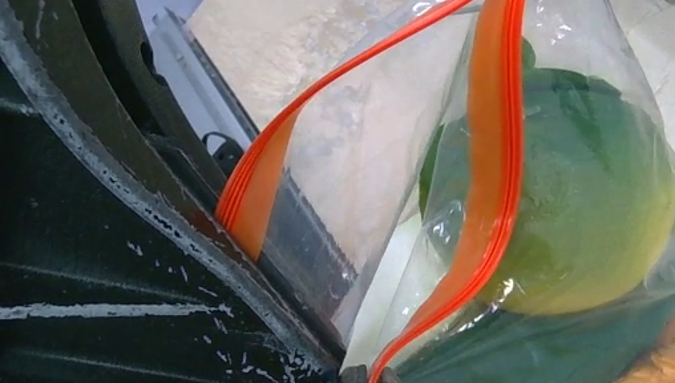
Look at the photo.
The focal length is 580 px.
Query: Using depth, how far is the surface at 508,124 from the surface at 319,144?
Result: My estimate is 12.9 inches.
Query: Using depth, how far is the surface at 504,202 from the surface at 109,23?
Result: My estimate is 3.4 inches.
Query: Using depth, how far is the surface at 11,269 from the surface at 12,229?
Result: My estimate is 0.3 inches.
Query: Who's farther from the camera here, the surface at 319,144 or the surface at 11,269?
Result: Farther: the surface at 319,144
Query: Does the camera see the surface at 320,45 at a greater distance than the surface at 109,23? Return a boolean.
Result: true
